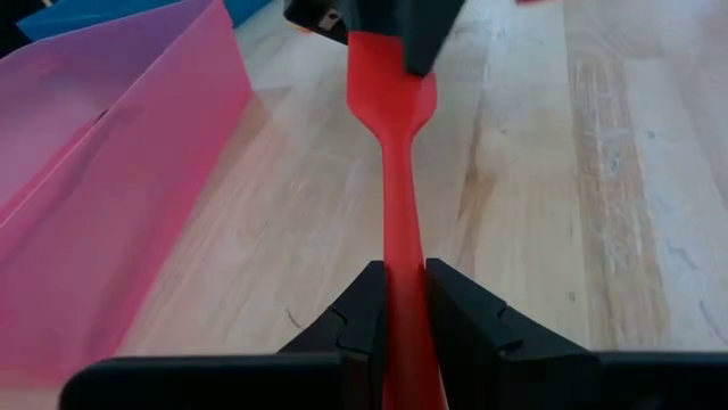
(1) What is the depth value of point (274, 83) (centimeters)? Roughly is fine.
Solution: The camera is 30 cm from point (274, 83).
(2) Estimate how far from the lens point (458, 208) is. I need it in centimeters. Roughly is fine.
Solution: Estimated at 16 cm.
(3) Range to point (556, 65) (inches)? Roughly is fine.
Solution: It's roughly 9 in from the lens.
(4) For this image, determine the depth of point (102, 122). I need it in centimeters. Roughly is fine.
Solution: It's about 15 cm away.
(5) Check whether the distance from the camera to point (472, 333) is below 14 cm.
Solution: yes
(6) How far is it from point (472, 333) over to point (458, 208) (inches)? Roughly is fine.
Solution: About 4 in.
